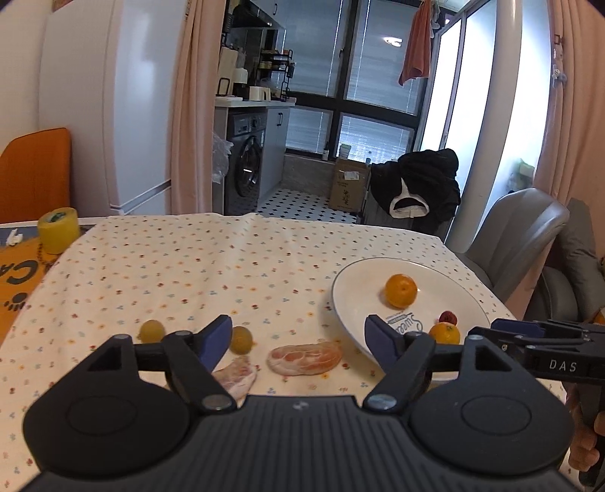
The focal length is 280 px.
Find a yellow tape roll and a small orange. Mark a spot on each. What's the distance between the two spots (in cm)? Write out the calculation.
Yellow tape roll: at (66, 229), depth: about 33.6 cm
Small orange: at (400, 289), depth: about 33.0 cm
Gap across the image: about 50.6 cm
Depth gap = 33.6 - 33.0 = 0.6 cm
Distance = sqrt(gap across the image^2 + depth gap^2) = sqrt(50.6^2 + 0.6^2) = 50.6 cm
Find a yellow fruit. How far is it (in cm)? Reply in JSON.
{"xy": [240, 346], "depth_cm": 25.1}
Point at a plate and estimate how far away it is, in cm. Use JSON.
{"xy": [358, 296], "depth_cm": 33.6}
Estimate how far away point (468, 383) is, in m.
0.057
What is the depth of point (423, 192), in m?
1.124
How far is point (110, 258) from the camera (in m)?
0.341
